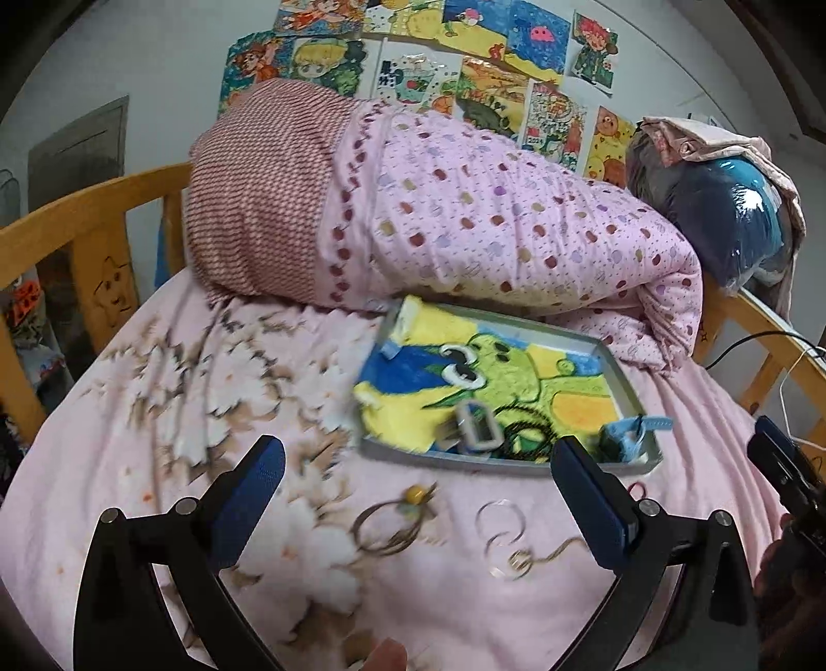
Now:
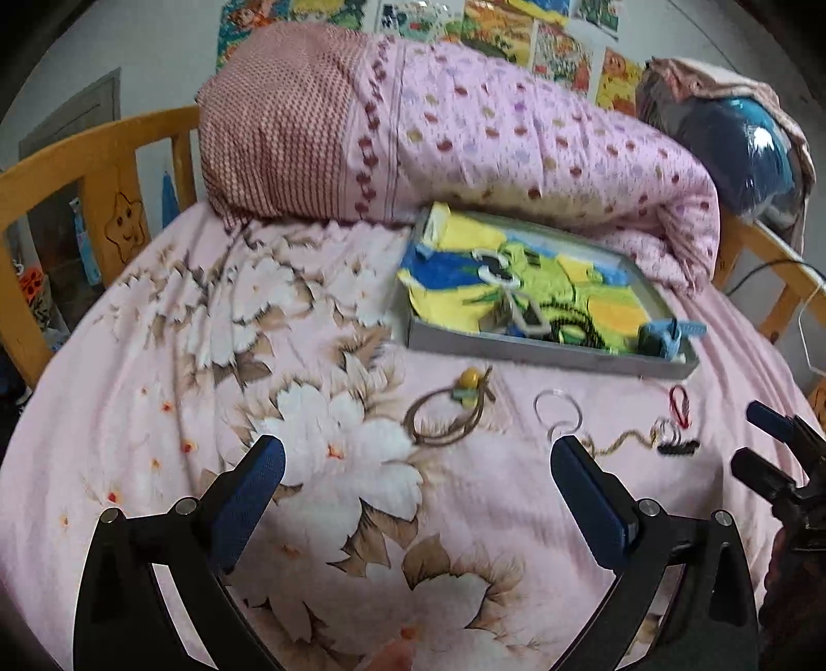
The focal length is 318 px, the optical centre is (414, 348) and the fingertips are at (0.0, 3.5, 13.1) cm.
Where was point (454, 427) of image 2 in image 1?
[395, 540]
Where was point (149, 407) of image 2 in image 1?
[132, 489]
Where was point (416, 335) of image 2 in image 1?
[369, 447]
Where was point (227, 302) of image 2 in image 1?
[201, 395]
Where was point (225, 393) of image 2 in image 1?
[198, 487]
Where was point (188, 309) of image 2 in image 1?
[167, 394]
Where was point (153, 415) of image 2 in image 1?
[135, 498]
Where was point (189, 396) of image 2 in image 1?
[167, 485]
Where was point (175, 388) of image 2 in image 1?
[154, 476]
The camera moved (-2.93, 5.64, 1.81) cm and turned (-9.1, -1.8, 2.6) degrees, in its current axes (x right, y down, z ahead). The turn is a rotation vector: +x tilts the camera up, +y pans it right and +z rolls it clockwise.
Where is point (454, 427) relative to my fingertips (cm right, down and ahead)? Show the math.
Same point in image 1: (395, 540)
Lens distortion: too large to triangulate
Depth by eye: about 21.5 cm
Right of the camera: about 2.8 cm
Down from the camera: about 5.5 cm
From the fingertips = (right, down, depth) - fingertips = (2.8, 5.5, 21.5) - (0.0, 3.5, 13.1) = (2.8, 2.0, 8.4) cm
Between the fingers? no
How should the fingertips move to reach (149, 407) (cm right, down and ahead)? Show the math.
Same point in image 1: (132, 489)
Lens distortion: too large to triangulate
Depth by eye: about 17.0 cm
Right of the camera: about -19.6 cm
Down from the camera: about 4.4 cm
From the fingertips = (right, down, depth) - fingertips = (-19.6, 4.4, 17.0) - (0.0, 3.5, 13.1) = (-19.6, 0.9, 3.9) cm
Between the fingers? no
